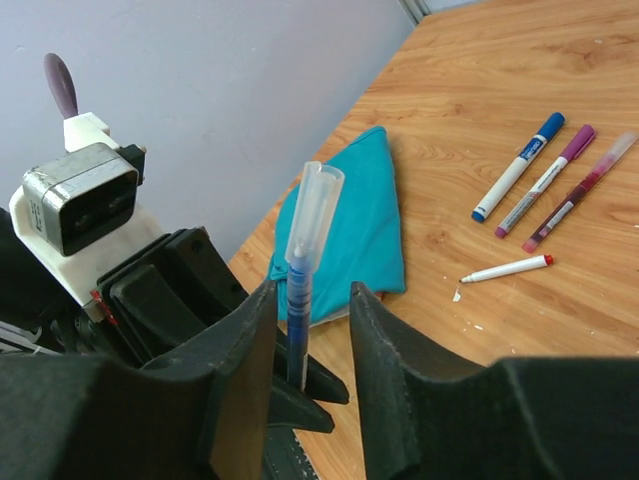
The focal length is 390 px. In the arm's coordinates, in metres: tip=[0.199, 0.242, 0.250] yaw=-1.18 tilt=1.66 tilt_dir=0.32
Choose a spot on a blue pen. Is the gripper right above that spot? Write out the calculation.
Blue pen: at (322, 180)
Spot straight below the gripper: (299, 288)
Error right in the image ≈ 0.034 m
Error up in the image ≈ 0.009 m
Image right, in the arm's axes = (cos(yaw), sin(yaw)) = (cos(-1.18), sin(-1.18)) = (0.381, -0.925)
Image up, in the arm's axes = (-sin(yaw), cos(yaw)) = (0.925, 0.381)
Move = error right × image right + error up × image up = 0.034 × (0.381, -0.925) + 0.009 × (0.925, 0.381) = (0.021, -0.028) m
Goal = tip + move = (0.199, 0.242) + (0.021, -0.028) = (0.220, 0.214) m
Length of the move = √(0.021² + (-0.028)²) = 0.035 m
Lined up (within 0.02 m)? 0.035 ≥ 0.02, so no
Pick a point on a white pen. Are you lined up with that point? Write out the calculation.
White pen: at (542, 260)
Spot straight below the gripper: (299, 288)
Error right in the image ≈ 0.077 m
Error up in the image ≈ 0.139 m
Image right, in the arm's axes = (cos(yaw), sin(yaw)) = (cos(-1.18), sin(-1.18)) = (0.381, -0.925)
Image up, in the arm's axes = (-sin(yaw), cos(yaw)) = (0.925, 0.381)
Move = error right × image right + error up × image up = 0.077 × (0.381, -0.925) + 0.139 × (0.925, 0.381) = (0.158, -0.018) m
Goal = tip + move = (0.199, 0.242) + (0.158, -0.018) = (0.357, 0.224) m
Length of the move = √(0.158² + (-0.018)²) = 0.159 m
Lined up (within 0.02 m)? 0.159 ≥ 0.02, so no
